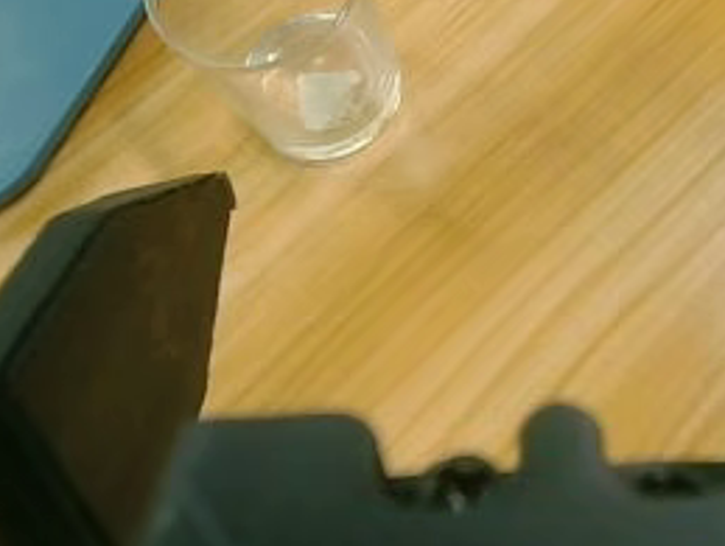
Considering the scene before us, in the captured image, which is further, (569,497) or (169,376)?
(169,376)

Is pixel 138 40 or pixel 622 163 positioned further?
pixel 138 40

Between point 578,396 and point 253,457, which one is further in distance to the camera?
point 578,396

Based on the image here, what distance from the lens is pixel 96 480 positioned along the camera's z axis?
92 mm

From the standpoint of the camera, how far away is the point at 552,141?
1.088 ft

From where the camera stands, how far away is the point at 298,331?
337 mm

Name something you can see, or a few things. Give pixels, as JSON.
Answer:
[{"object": "glass", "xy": [281, 21]}]

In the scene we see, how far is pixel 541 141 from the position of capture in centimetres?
33.3

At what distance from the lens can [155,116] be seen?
1.238ft

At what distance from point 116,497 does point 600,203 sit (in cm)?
25.9

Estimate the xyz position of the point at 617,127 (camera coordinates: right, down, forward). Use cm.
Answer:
(10.3, -6.0, 32.7)

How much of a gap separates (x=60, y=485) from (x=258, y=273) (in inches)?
10.26

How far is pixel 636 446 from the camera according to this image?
0.964 ft

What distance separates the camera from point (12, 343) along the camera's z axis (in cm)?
8.4

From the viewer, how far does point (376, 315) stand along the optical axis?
331 mm

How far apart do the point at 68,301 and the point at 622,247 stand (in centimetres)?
25.8

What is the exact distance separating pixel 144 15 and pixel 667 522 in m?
0.38

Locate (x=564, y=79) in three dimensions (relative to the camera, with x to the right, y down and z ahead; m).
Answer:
(0.083, -0.081, 0.338)
